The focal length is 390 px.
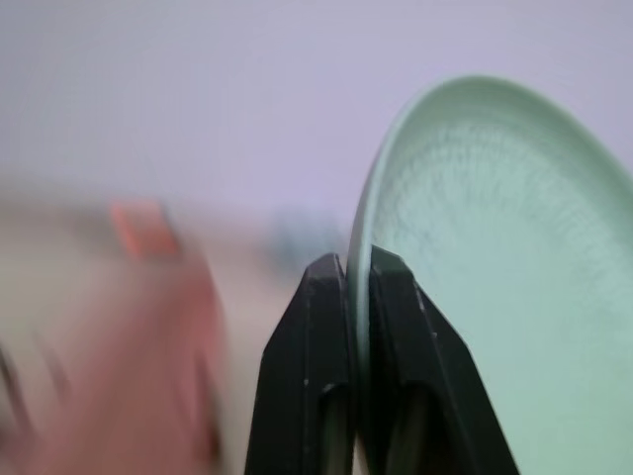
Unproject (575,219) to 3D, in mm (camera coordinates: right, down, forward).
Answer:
(120, -8, 175)

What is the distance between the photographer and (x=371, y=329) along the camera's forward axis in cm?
7.3

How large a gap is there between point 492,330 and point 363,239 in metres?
0.08

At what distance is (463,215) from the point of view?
0.14 meters

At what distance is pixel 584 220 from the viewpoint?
17.7cm

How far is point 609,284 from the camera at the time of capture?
0.585ft

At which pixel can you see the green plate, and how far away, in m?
(495, 268), 0.142 m

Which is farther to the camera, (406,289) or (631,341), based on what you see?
(631,341)

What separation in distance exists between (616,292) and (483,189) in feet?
0.29

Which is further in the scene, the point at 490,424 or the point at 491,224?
the point at 491,224

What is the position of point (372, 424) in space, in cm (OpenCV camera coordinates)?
(1.1, 3.3, 6.9)

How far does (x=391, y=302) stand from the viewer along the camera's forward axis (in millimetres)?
70

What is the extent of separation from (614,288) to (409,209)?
0.411 ft

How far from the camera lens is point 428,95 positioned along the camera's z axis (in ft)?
0.45

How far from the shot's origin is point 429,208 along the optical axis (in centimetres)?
13.1

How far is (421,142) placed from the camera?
134 millimetres

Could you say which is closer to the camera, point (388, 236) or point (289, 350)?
point (289, 350)
